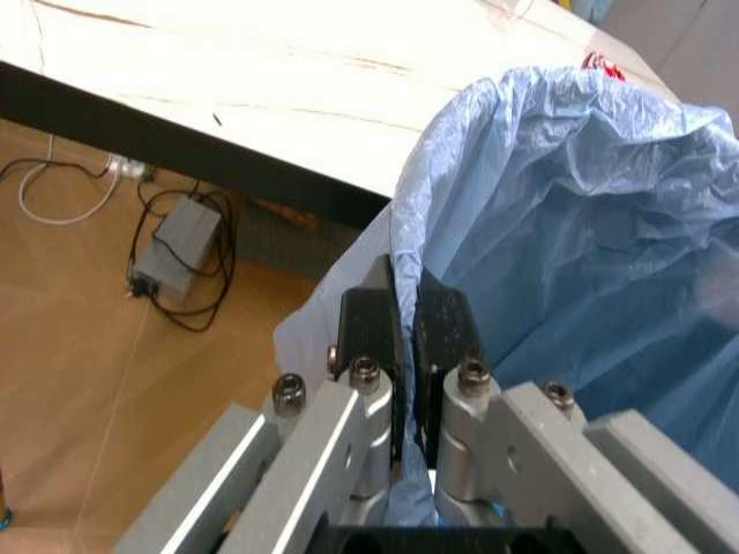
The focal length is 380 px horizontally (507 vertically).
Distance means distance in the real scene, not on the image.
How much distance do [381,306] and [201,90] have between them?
0.757ft

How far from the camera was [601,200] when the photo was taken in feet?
0.578

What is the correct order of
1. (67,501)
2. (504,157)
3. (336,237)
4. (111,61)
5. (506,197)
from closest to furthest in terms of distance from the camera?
(504,157), (506,197), (111,61), (67,501), (336,237)

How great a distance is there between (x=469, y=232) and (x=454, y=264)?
0.050 ft

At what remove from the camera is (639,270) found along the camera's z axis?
19.0cm

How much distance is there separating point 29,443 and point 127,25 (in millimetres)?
765

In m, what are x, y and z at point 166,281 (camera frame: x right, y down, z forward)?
(-0.508, 0.003, 0.948)

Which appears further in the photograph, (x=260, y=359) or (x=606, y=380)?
(x=260, y=359)

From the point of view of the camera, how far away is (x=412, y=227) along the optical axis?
0.106 m

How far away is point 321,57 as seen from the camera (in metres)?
0.339

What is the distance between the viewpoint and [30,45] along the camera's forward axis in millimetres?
231

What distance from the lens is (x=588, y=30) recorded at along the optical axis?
30.02 inches

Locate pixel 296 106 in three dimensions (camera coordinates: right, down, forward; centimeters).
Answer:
(-5.5, -10.2, 29.4)

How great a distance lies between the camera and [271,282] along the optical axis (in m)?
1.113

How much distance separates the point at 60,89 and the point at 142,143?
0.157 ft

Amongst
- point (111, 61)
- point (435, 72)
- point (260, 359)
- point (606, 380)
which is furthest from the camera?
point (260, 359)

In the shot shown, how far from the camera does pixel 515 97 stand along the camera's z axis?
0.455 ft

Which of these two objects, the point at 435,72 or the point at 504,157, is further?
the point at 435,72

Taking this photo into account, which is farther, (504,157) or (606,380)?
(606,380)

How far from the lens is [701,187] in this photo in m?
0.164

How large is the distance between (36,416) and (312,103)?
828mm

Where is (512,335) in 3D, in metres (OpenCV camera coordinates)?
(0.089, 0.025, 0.225)

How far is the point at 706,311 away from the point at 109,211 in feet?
4.051
